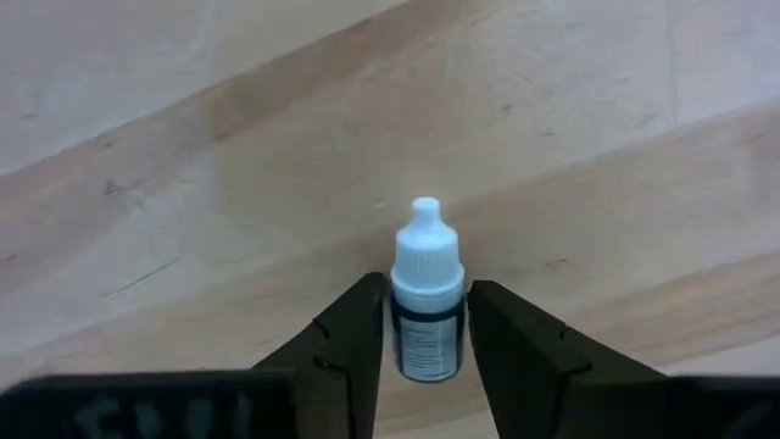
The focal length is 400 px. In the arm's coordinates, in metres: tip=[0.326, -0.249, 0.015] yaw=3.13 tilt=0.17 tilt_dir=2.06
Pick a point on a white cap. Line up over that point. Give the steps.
White cap: at (425, 249)
Spot straight below the gripper: (430, 292)
Error right in the picture ≈ -0.003 m
Error up in the picture ≈ 0.021 m
Picture right, in the arm's axes = (cos(yaw), sin(yaw)) = (cos(3.13), sin(3.13)) = (-1.000, 0.012)
Picture up, in the arm's axes = (-sin(yaw), cos(yaw)) = (-0.012, -1.000)
Move = error right · picture right + error up · picture up = -0.003 · (-1.000, 0.012) + 0.021 · (-0.012, -1.000) = (0.003, -0.021) m
New position = tip + move = (0.326, -0.249) + (0.003, -0.021) = (0.329, -0.270) m
Length of the move = √(0.003² + (-0.021)²) = 0.021 m
Lined up to begin with (within 0.02 m)? 0.021 ≥ 0.02, so no
